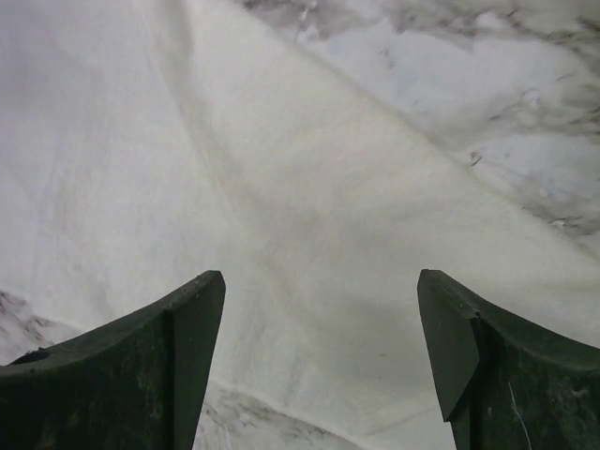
Measured from the camera, the towel at 314,187 is 0.250 meters away.
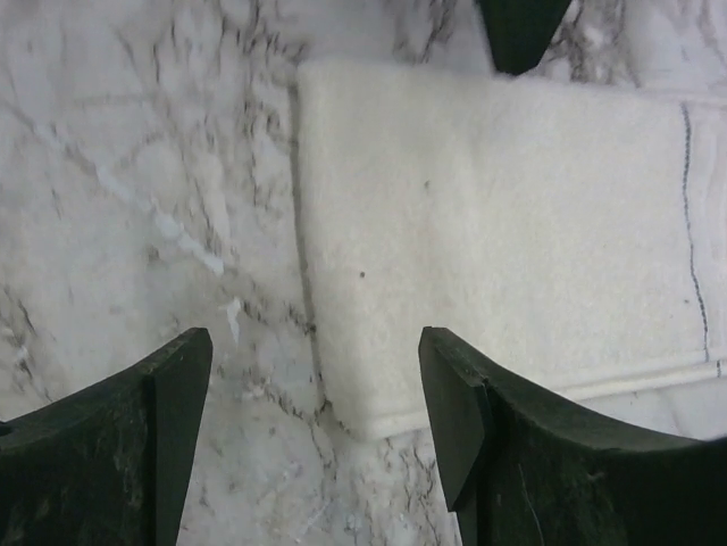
Measured from the camera, the towel at 535,228 is 0.256 meters away.
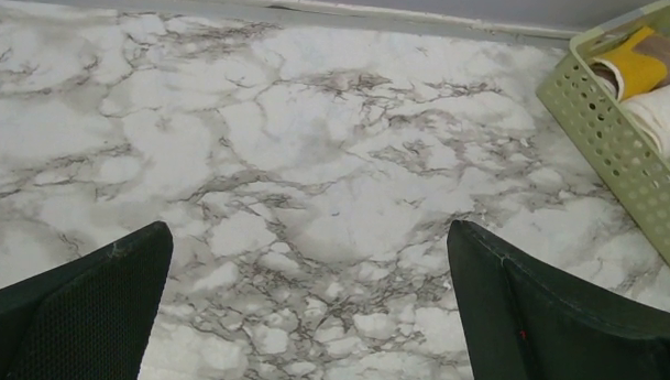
Measured from the camera, the spot at pixel 42,258 is 0.390 meters away.
